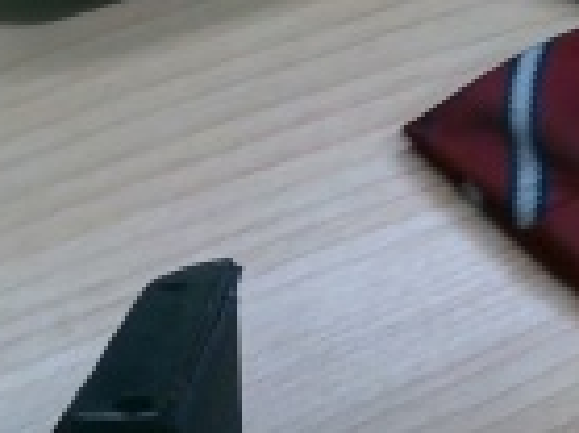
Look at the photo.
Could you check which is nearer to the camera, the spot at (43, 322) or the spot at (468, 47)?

the spot at (43, 322)

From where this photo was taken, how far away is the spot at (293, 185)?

16.6cm

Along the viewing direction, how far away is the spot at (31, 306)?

14.9cm

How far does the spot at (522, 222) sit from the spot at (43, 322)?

8.2cm

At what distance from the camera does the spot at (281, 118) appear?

17.4cm

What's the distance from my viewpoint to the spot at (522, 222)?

15.7cm

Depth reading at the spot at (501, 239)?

16.2cm

